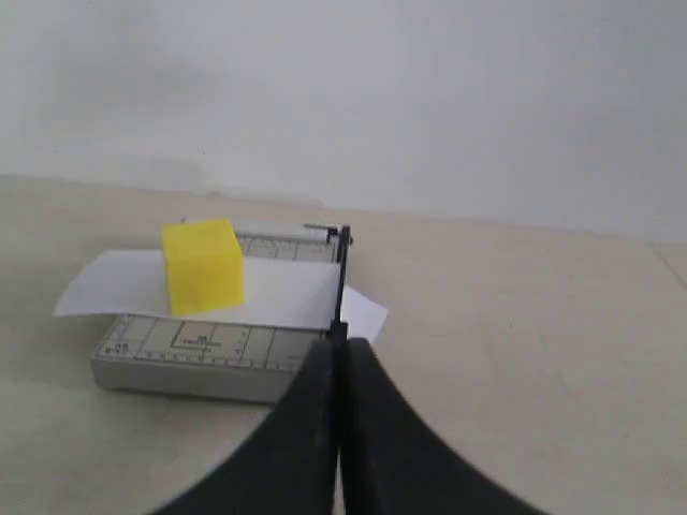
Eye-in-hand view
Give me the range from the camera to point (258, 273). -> About 52.2 centimeters.
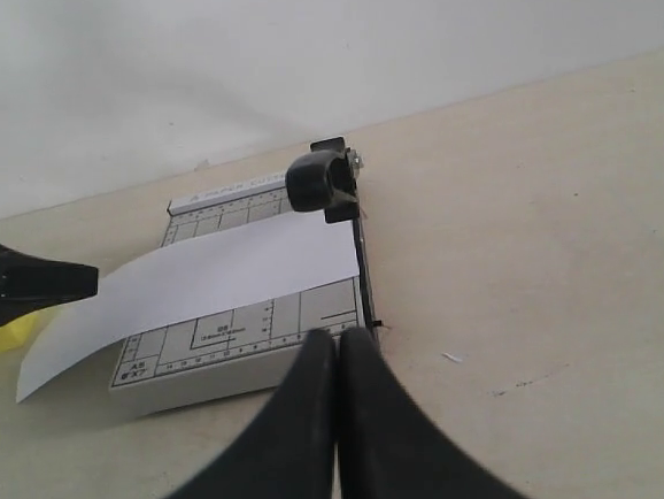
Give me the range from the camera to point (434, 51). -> About 60.4 centimeters.
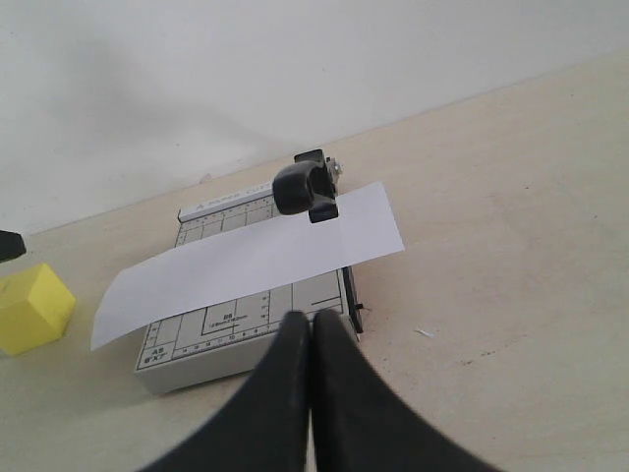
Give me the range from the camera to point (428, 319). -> About 37.7 centimeters.
